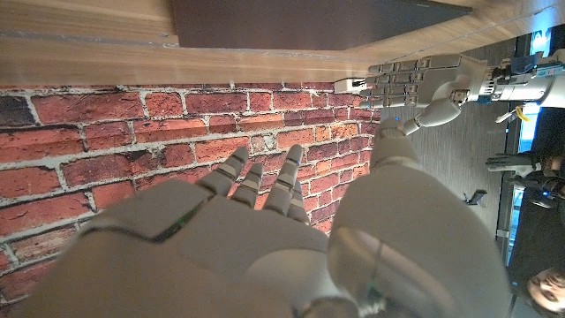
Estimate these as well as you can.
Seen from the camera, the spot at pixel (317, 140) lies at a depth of 865 mm.
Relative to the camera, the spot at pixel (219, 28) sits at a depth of 242 mm.
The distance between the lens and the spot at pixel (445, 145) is 1551 mm.
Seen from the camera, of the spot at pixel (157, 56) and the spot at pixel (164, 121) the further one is the spot at pixel (164, 121).
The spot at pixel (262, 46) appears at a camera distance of 313 mm.
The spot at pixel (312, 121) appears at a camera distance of 843 mm.
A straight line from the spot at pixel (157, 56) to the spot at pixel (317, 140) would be 642 mm long.
